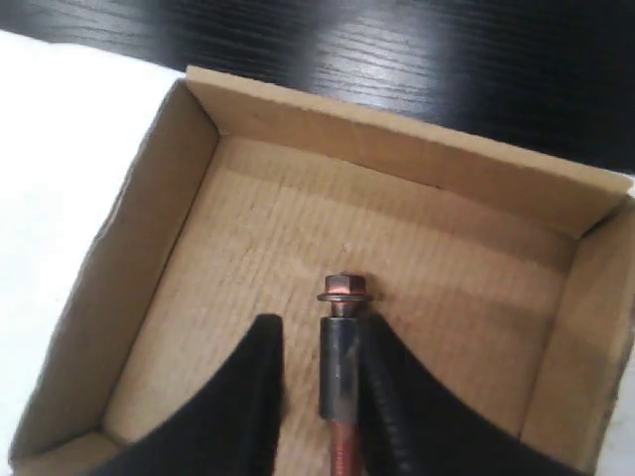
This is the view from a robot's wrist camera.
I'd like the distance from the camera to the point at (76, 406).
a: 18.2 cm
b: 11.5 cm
a
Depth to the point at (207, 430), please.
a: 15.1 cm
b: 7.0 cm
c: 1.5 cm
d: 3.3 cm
b
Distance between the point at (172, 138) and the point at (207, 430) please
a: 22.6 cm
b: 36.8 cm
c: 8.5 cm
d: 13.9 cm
d
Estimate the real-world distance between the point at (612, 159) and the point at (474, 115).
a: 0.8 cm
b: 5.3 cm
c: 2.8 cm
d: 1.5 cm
b
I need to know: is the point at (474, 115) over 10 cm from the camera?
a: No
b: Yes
b
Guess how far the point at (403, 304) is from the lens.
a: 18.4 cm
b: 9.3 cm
a
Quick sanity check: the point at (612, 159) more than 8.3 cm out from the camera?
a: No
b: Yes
b
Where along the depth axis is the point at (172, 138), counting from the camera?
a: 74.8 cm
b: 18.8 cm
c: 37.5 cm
b
